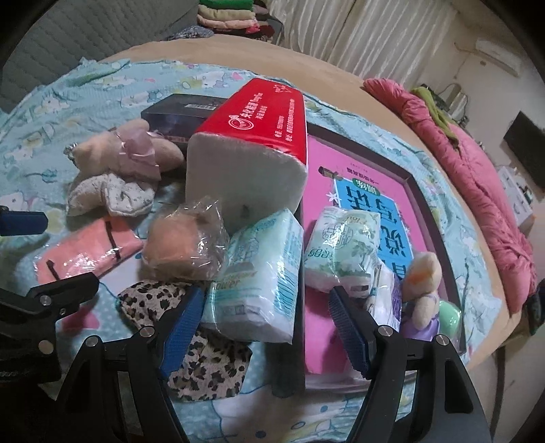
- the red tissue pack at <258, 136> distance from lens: 0.113 m
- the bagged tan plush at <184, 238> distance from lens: 0.114 m
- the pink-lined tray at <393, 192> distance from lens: 0.291 m
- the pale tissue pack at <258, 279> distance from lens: 0.102 m
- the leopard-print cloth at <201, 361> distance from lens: 0.098 m
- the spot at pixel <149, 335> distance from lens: 0.067 m
